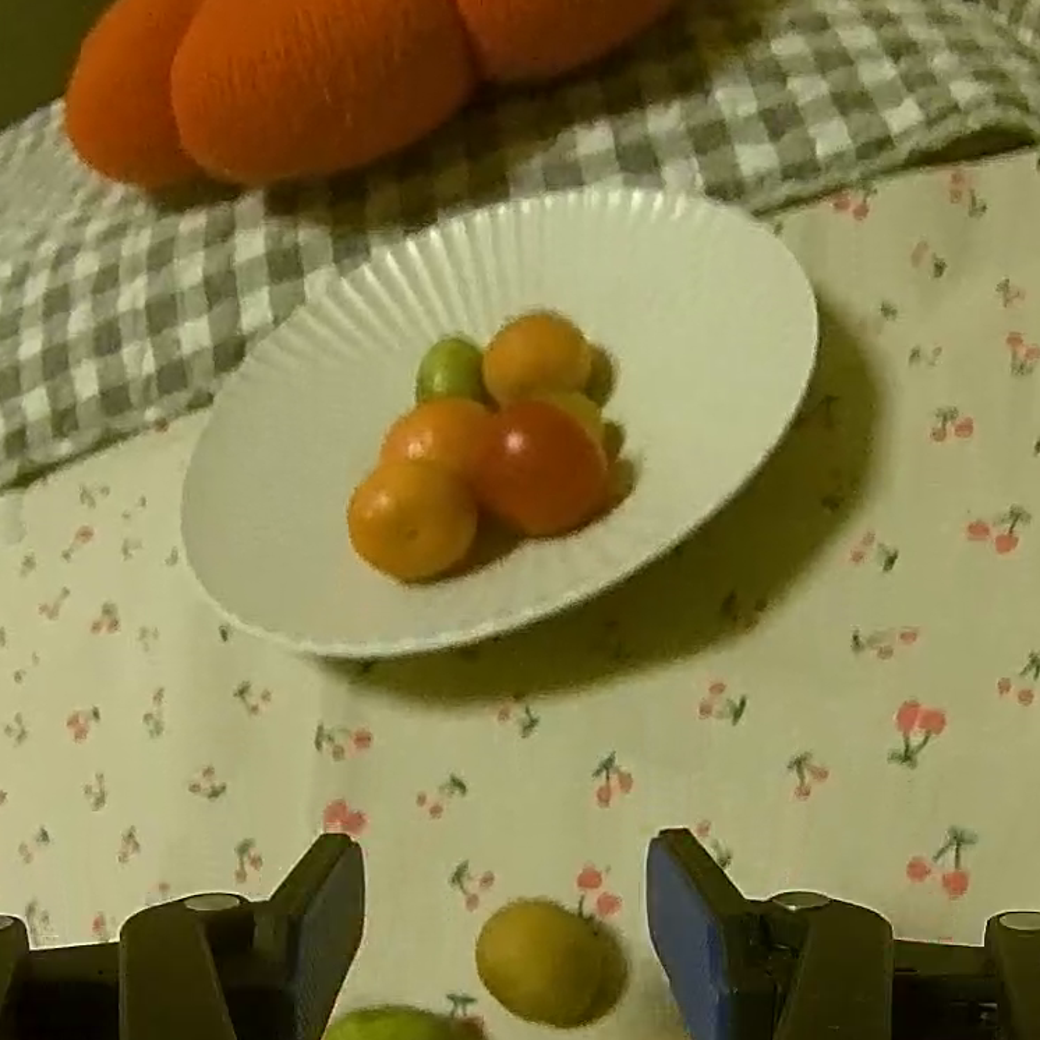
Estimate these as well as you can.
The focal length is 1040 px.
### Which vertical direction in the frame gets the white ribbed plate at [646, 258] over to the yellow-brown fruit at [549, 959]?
Down

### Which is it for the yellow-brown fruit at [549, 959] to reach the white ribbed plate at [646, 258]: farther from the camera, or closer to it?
Farther

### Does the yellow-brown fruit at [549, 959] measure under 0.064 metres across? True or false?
True

